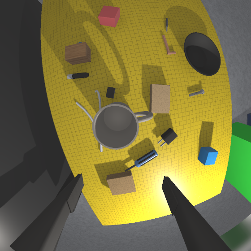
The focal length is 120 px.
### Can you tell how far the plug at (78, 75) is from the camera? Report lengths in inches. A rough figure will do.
~11 inches

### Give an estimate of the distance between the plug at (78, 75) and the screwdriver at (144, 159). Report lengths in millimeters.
~275 millimeters

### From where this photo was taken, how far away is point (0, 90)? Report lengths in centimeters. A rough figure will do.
~32 centimeters

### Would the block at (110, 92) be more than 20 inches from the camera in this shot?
no

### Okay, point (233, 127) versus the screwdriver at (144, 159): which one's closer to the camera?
the screwdriver at (144, 159)

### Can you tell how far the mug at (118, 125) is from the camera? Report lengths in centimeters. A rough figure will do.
~31 centimeters

